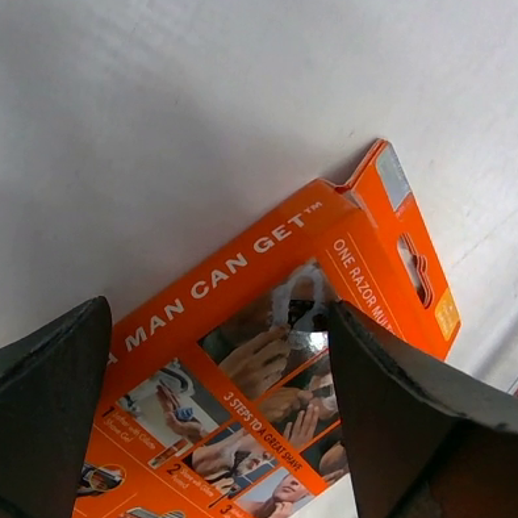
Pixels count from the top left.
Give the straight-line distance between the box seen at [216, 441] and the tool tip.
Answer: 4.3 centimetres away.
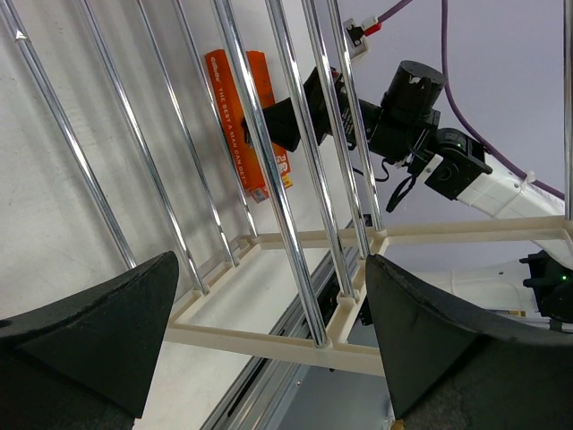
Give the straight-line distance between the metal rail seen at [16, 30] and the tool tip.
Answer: 27.1 centimetres away.
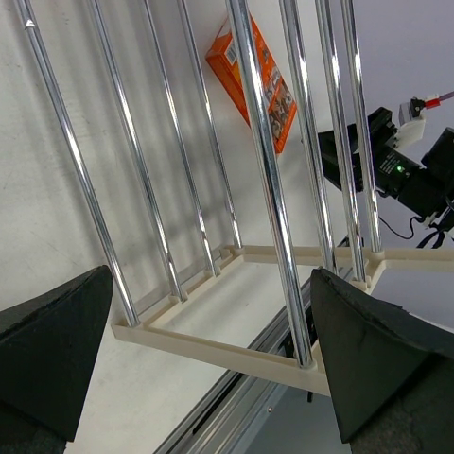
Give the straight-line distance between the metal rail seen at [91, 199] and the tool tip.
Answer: 18.5 centimetres away.
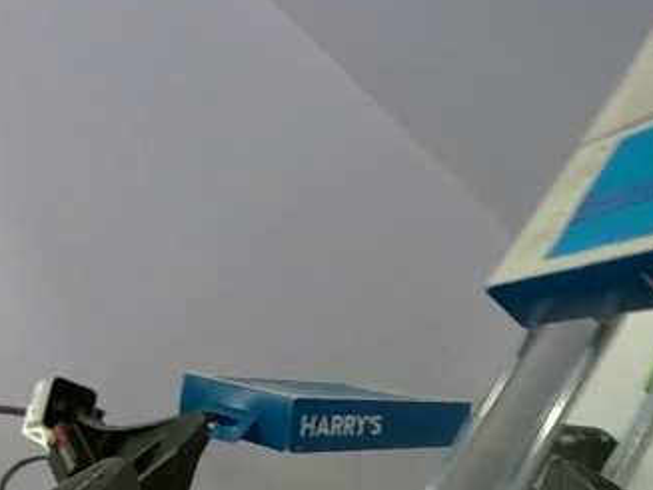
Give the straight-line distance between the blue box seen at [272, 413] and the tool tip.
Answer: 32.5 centimetres away.
